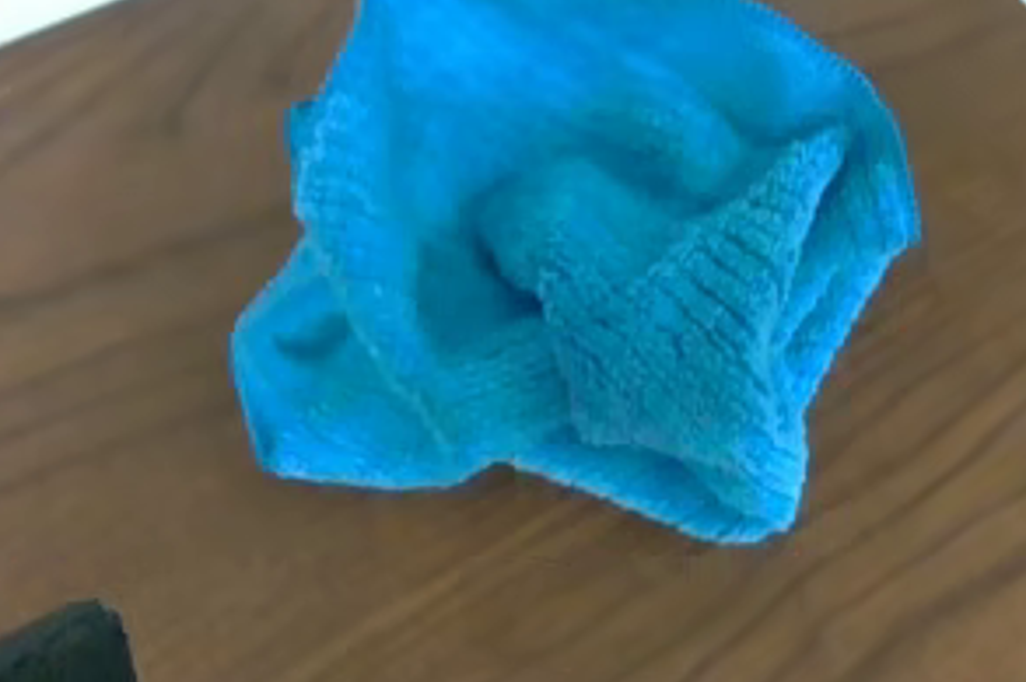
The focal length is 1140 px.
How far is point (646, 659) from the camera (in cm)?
27.9
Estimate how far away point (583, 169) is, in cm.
30.4
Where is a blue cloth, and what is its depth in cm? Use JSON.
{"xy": [607, 204], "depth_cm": 29.0}
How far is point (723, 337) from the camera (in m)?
0.259
